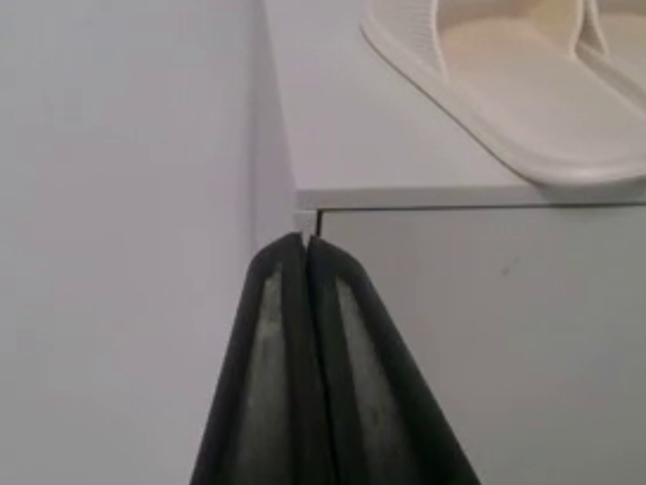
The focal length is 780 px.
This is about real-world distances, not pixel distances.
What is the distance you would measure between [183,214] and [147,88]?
0.10m

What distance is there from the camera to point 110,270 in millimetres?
588

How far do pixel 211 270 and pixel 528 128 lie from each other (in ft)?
1.16

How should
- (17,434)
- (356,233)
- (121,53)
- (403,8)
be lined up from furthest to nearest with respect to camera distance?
(17,434), (121,53), (403,8), (356,233)

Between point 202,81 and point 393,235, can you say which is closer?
point 393,235

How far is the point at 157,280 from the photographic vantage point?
0.60 meters

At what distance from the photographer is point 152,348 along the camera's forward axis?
638mm

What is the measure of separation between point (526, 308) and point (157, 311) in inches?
14.32

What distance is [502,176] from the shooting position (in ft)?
0.95

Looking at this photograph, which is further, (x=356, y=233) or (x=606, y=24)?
(x=606, y=24)

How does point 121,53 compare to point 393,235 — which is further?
point 121,53

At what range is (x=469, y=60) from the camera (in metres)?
0.34

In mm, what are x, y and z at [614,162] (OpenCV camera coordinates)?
(98, -27, 279)

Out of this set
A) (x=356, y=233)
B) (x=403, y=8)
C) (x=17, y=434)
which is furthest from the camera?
(x=17, y=434)

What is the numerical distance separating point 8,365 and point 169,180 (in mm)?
230

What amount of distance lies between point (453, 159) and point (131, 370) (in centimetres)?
43.8

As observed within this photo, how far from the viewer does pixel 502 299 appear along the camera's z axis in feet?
1.05

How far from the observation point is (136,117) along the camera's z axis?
0.52 m

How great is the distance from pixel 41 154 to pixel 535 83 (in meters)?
0.35

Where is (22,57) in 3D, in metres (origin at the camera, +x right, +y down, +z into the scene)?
(-0.195, -0.119, 0.488)

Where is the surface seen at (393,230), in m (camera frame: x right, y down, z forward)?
(0.024, -0.004, 0.290)

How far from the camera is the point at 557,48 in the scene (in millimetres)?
344

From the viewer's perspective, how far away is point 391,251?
296mm
